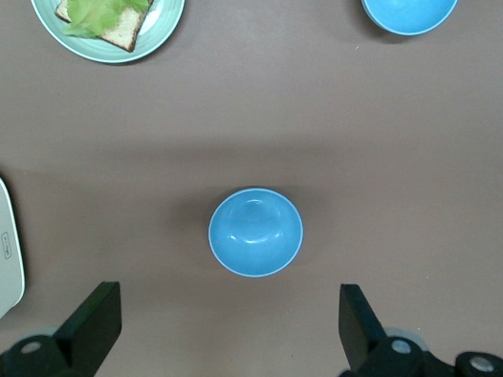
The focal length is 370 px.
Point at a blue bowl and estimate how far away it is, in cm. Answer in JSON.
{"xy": [255, 231], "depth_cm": 57.7}
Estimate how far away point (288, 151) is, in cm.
56.5
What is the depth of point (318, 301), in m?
0.619
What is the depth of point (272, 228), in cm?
57.5
